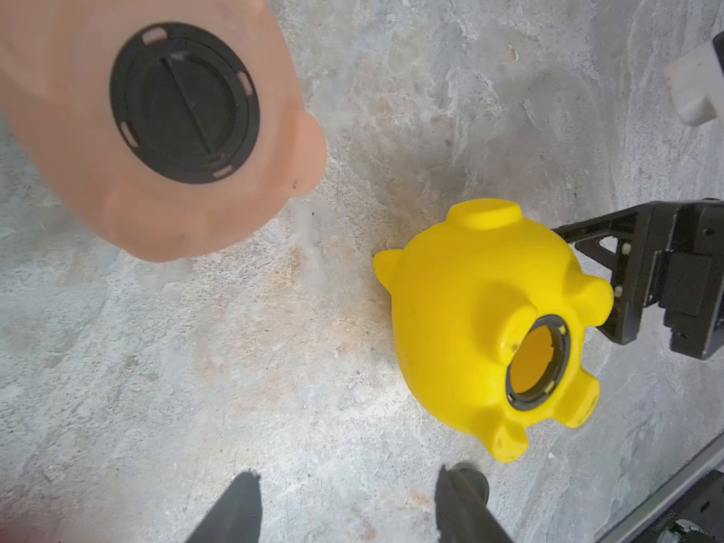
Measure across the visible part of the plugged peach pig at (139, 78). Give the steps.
Actual span ≈ 8.4 cm
Edges: (11, 127), (278, 27)
Apparent span = √((278 − 11)² + (127 − 27)²) = 285 px
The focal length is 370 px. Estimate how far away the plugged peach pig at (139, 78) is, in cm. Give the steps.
Depth = focal length × actual span ÷ apparent span = 370 × 8.4 ÷ 285 = 10.9 cm
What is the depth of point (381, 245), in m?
0.241
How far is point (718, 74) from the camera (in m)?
0.168
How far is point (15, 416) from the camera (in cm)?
17.7
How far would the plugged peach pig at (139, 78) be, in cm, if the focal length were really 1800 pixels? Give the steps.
Depth = focal length × actual span ÷ apparent span = 1800 × 8.4 ÷ 285 = 53.1 cm
